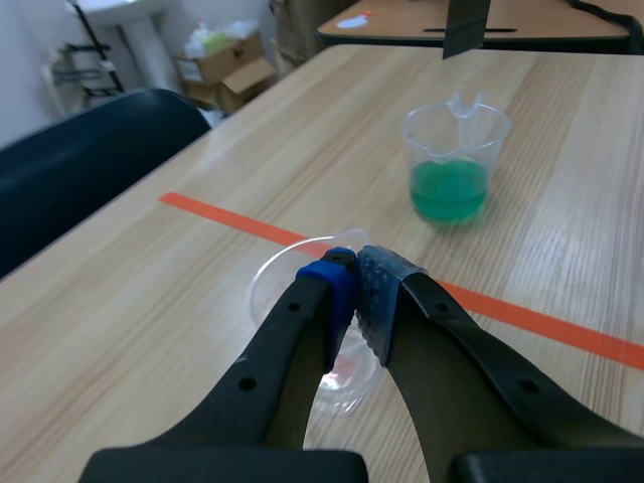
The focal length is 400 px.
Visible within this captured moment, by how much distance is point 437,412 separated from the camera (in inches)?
2.99

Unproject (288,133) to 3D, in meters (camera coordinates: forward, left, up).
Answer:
(0.570, 0.053, 0.168)

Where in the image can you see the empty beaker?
(350,374)

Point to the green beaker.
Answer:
(455, 162)

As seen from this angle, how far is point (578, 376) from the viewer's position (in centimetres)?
25.8

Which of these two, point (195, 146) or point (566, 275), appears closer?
point (566, 275)

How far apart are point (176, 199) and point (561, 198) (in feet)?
1.41

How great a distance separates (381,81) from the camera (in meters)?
0.65

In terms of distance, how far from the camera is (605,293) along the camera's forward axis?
301 millimetres

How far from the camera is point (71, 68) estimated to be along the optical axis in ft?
6.25

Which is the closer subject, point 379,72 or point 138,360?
point 138,360

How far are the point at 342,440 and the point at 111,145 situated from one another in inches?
20.81

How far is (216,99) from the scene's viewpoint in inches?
95.78

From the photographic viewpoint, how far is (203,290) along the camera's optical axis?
0.37m

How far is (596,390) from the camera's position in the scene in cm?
25.0

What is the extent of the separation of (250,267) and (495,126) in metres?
0.27

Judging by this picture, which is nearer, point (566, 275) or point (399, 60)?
point (566, 275)

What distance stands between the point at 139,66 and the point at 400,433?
2.64 metres

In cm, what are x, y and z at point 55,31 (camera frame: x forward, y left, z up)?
(182.3, 125.6, 101.7)
